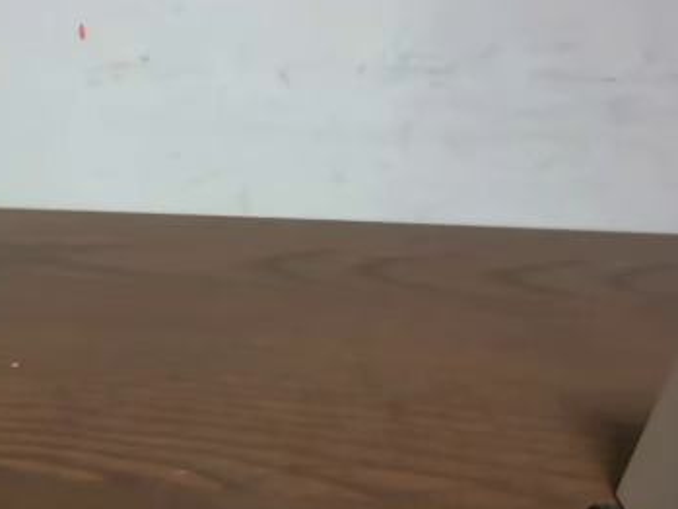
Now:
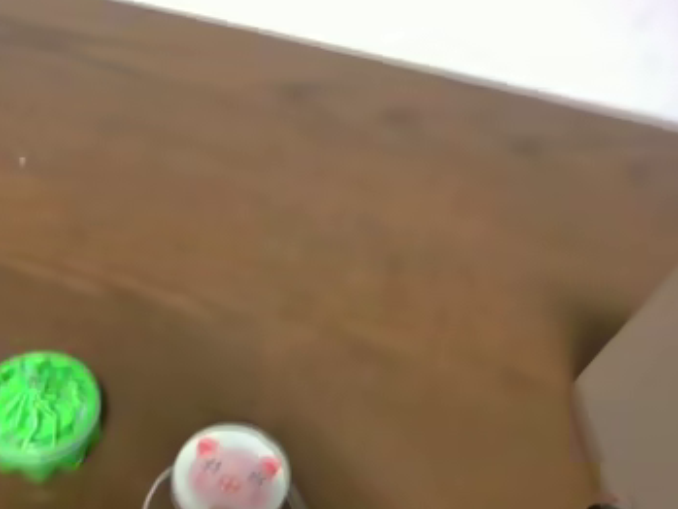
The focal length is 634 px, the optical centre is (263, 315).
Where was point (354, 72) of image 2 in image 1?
[326, 236]
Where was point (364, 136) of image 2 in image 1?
[345, 290]
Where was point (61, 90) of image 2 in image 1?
[50, 295]
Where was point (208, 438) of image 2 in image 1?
out of view
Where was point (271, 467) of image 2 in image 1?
out of view
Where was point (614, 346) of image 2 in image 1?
[645, 445]
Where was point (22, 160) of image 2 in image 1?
[14, 363]
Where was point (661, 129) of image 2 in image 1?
[629, 236]
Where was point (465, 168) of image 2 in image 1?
[449, 301]
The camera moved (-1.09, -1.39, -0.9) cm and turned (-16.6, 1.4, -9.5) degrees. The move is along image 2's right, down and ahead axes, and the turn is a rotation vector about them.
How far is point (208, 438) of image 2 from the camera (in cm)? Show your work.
In image 1: out of view, so can't triangulate
Depth ≈ 28.1 cm
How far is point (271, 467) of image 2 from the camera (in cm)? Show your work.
In image 1: out of view, so can't triangulate
Depth ≈ 27.6 cm
